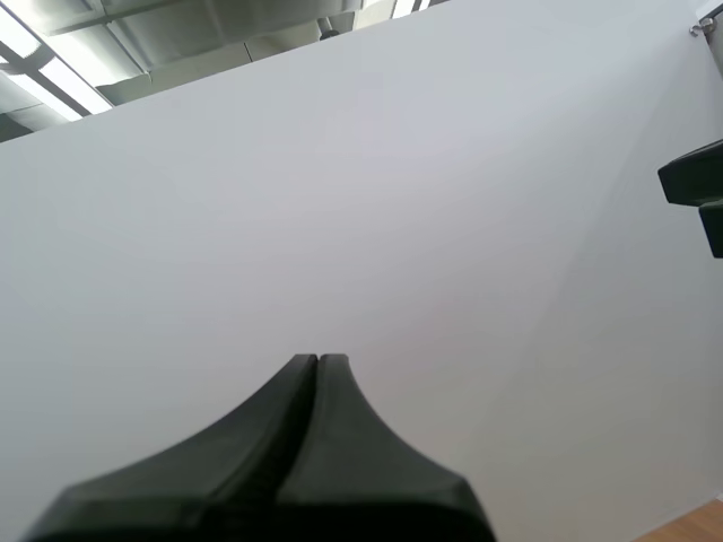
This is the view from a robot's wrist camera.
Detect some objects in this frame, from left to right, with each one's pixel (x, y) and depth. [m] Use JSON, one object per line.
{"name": "fluorescent ceiling light", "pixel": [26, 82], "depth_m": 1.974}
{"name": "metal bracket", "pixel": [44, 53], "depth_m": 1.947}
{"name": "fluorescent ceiling light", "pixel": [55, 70], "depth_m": 2.020}

